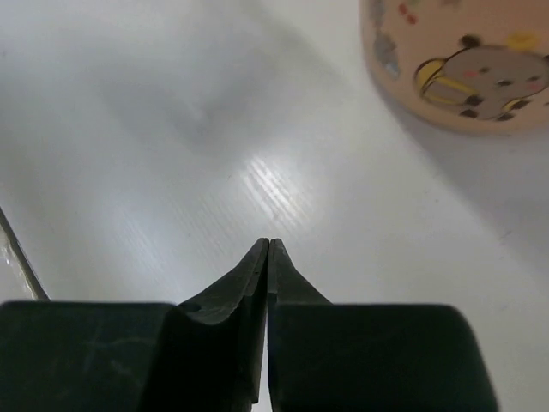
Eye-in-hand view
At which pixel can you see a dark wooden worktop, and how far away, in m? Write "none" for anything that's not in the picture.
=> none
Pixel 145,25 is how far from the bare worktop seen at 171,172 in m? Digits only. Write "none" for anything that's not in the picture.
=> 0.170
